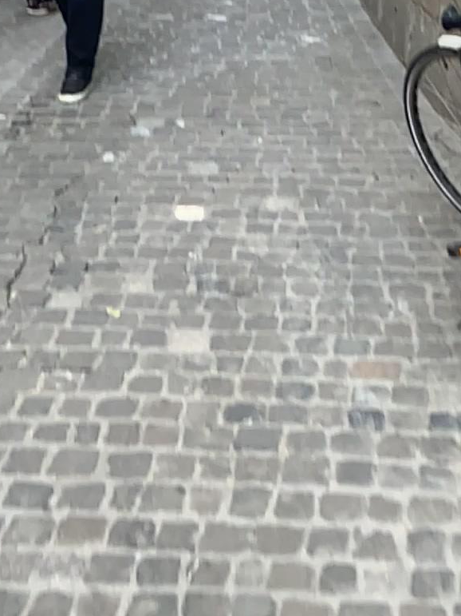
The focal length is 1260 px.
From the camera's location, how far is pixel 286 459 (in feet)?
9.07

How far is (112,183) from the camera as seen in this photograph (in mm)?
4314

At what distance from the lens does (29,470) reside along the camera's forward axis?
2729 mm

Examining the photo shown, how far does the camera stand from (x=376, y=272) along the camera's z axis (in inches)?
144

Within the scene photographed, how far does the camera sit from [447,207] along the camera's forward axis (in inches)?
161

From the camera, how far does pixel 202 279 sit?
361 centimetres

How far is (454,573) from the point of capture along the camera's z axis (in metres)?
2.40

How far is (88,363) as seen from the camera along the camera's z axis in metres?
3.17

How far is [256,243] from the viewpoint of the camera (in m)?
3.85
